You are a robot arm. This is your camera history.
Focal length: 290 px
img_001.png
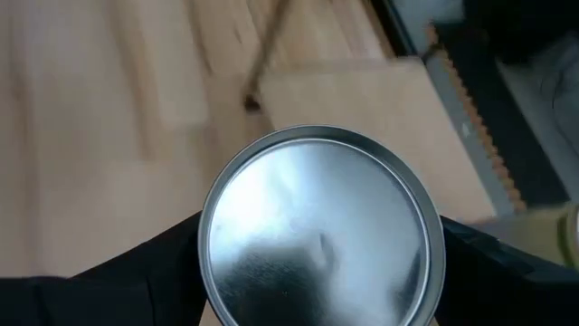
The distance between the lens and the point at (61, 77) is 0.24 metres.
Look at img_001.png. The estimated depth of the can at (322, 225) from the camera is 0.08 metres.
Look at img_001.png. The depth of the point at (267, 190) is 0.09 metres.
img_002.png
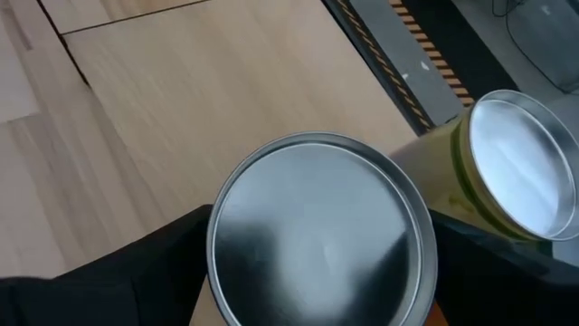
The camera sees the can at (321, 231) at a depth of 0.09 metres.
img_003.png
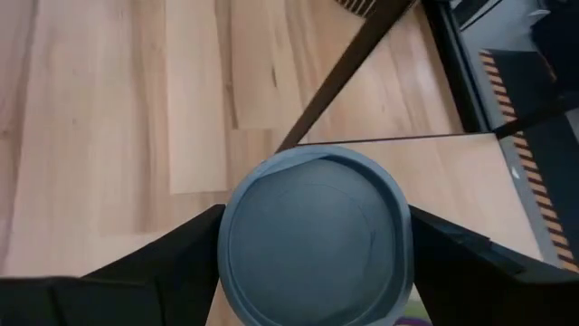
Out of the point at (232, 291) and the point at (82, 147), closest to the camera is the point at (232, 291).
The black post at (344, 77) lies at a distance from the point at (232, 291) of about 0.09 metres.
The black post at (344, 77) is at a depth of 0.11 metres.
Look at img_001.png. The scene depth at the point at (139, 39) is 0.27 metres.
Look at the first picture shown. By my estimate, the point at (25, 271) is 0.19 metres from the camera.
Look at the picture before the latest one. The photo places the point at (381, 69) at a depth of 1.42 metres.
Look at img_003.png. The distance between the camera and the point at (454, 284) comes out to 0.07 metres.
